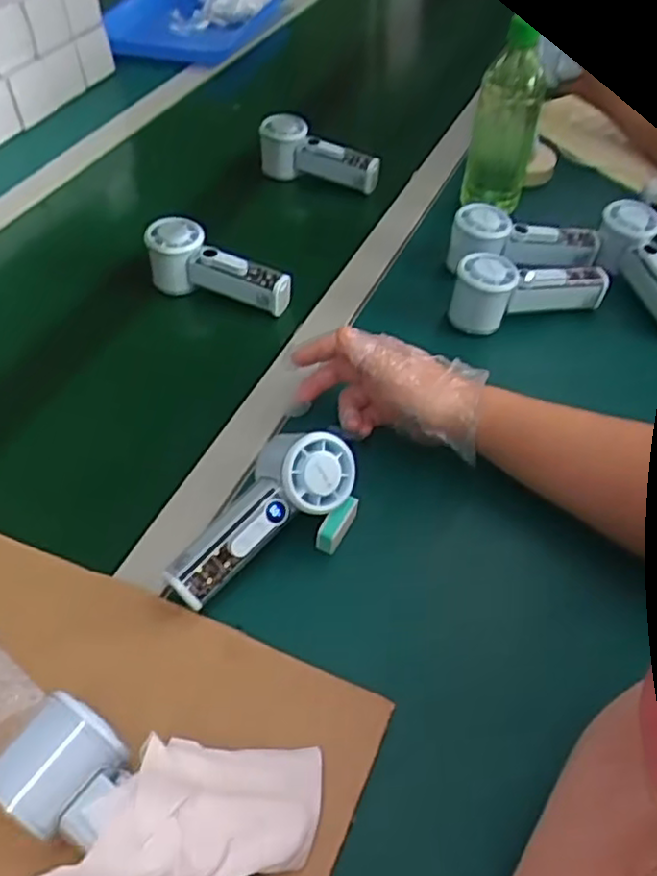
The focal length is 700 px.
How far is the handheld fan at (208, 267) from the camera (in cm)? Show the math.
Endpoints: (146, 248), (291, 278)
Actual size ≈ 15.2 cm
Size in the image = √((291 − 146)² + (278 − 248)²) = 148 px
Distance from the camera = focal length × actual size / size in the image = 700 × 15.2 / 148 = 71.9 cm
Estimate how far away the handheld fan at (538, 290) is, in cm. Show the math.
Endpoints: (453, 288), (599, 306)
Actual size ≈ 14.6 cm
Size in the image = √((599 − 453)² + (306 − 288)²) = 147 px
Distance from the camera = focal length × actual size / size in the image = 700 × 14.6 / 147 = 69.5 cm
